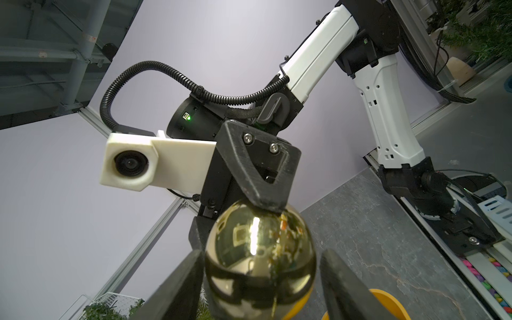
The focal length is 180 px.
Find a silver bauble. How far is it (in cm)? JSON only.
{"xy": [260, 258], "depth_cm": 7.5}
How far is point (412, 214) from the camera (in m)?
0.421
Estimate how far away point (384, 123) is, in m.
0.325
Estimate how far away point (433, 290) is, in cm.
31.0
